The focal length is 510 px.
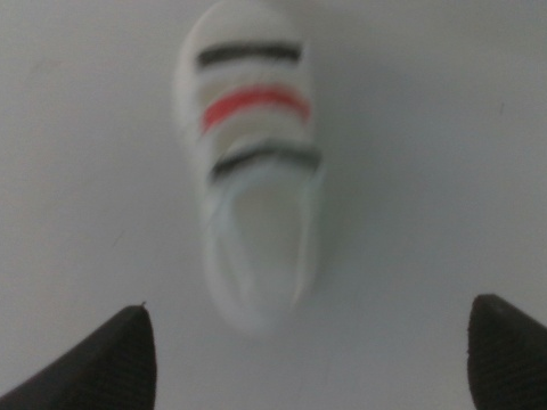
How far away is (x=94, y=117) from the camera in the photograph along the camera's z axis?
0.712 ft

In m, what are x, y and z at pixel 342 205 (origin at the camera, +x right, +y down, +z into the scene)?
(0.031, 0.000, 0.233)

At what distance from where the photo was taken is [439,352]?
0.239 metres

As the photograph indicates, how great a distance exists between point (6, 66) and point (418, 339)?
0.212 m

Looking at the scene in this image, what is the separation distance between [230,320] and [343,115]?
10.4 centimetres

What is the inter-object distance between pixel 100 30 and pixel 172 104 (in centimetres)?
4.1

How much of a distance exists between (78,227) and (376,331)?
0.451 feet

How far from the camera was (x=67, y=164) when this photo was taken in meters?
0.216

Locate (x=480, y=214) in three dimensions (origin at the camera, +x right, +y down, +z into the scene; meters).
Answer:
(0.098, 0.005, 0.241)

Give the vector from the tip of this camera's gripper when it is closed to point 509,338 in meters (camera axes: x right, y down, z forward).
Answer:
(0.034, -0.004, -0.023)

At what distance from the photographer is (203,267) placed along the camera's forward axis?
8.74 inches

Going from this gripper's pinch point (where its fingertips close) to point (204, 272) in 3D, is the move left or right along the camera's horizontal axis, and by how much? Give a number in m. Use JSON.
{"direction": "left", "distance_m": 0.040}

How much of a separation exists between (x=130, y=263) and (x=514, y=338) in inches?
6.38

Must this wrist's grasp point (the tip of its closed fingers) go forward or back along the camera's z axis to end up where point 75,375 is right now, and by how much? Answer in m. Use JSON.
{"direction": "back", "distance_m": 0.032}

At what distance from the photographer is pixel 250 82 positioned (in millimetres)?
201

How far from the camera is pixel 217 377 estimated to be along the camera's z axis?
223 mm

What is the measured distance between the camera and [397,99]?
23.6cm

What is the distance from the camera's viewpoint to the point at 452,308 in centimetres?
23.9

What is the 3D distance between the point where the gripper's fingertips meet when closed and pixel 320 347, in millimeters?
119

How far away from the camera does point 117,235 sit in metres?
0.217

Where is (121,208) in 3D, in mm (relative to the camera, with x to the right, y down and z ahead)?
(-63, 2, 218)

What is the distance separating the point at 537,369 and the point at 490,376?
0.020m
